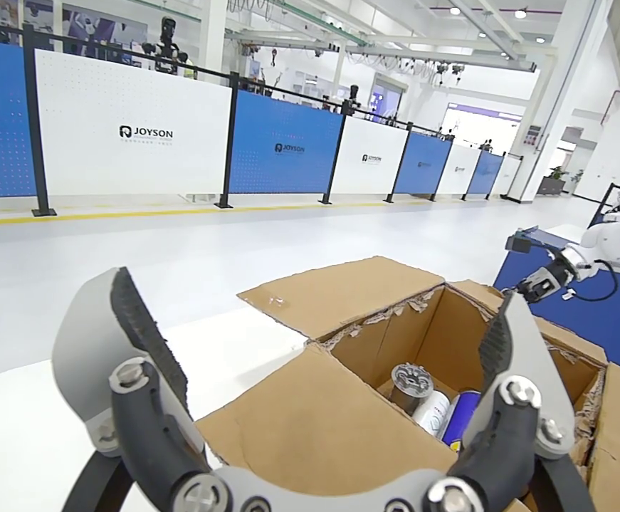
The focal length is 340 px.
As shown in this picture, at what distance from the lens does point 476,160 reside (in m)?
6.621

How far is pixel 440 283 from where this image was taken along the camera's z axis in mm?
490

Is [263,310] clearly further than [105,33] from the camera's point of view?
No

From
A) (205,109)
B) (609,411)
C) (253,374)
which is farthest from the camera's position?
(205,109)

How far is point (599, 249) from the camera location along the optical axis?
62.5 cm

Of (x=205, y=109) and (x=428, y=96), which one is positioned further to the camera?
(x=428, y=96)

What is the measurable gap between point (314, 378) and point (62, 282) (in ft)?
6.331

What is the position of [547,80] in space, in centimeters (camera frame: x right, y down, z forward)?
(491.6, -367.5, 687.7)

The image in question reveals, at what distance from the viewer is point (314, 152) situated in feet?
12.783

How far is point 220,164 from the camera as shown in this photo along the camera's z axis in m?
3.184

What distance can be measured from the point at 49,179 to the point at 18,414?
259.6 centimetres

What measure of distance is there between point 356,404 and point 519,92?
9.611m

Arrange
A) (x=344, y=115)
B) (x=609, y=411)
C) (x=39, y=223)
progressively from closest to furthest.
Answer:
(x=609, y=411) → (x=39, y=223) → (x=344, y=115)

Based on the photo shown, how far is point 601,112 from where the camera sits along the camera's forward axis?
28.472 ft

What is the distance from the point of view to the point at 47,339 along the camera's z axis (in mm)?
1354

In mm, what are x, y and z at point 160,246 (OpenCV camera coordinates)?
(-1007, -61, 2337)

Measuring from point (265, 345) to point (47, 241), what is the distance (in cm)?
216.6

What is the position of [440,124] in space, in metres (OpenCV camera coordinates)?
(3.258, -3.296, 8.544)

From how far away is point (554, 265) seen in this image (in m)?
0.669

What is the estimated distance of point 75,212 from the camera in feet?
8.353

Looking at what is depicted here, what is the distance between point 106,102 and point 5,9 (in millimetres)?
8779

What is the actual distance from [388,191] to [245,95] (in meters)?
2.700

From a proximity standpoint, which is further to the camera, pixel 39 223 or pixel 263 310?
pixel 39 223
